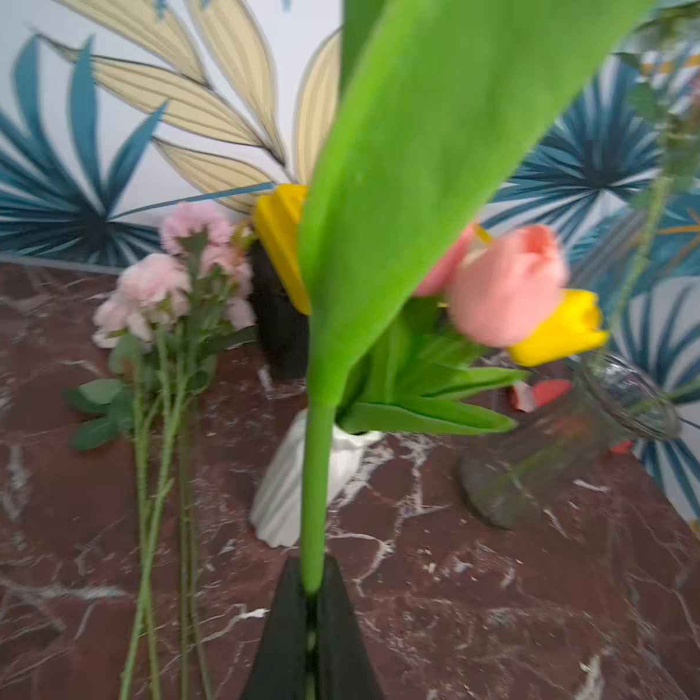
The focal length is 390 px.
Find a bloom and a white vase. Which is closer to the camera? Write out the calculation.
Bloom: pixel (507, 285), depth: about 14.2 cm
White vase: pixel (273, 516), depth: about 34.4 cm
Comparison: 14.2 < 34.4
Closer to the camera: bloom
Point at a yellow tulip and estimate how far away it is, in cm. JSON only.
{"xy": [569, 333], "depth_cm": 18.8}
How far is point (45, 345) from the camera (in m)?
0.43
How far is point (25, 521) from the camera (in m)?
0.33
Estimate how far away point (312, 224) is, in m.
0.07
